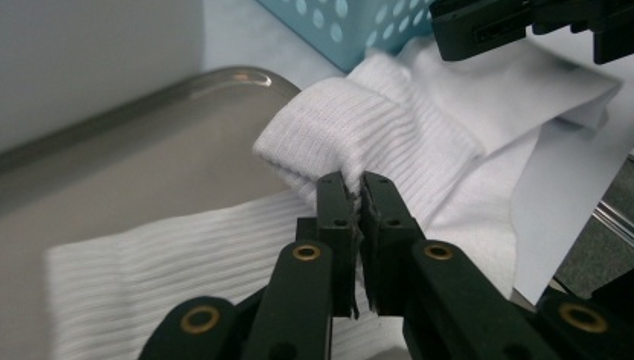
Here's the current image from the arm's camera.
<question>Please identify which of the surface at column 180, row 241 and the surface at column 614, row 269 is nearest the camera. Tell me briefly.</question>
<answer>Closer: the surface at column 180, row 241</answer>
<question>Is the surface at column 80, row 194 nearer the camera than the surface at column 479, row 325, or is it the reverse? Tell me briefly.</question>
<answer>the surface at column 479, row 325</answer>
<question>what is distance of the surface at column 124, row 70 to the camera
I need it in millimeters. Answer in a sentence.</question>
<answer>It's 139 millimeters away.</answer>
